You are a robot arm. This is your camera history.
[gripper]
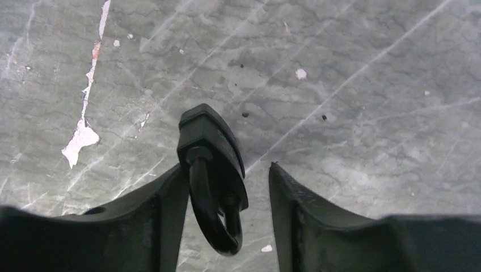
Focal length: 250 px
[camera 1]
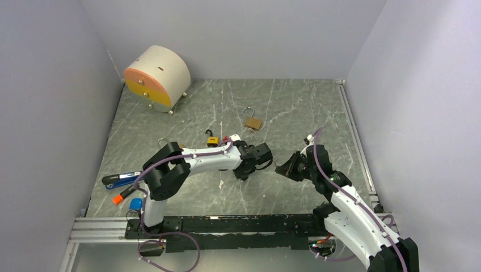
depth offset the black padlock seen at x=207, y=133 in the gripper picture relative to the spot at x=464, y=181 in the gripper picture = -9.5 cm
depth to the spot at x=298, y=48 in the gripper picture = 15.1 cm
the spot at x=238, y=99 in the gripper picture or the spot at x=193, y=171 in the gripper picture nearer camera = The spot at x=193, y=171 in the gripper picture
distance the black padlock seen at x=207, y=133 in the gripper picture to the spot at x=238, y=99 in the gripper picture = 4.5 cm
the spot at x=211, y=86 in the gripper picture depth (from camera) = 15.5 cm
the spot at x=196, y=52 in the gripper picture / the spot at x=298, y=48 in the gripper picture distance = 6.3 cm
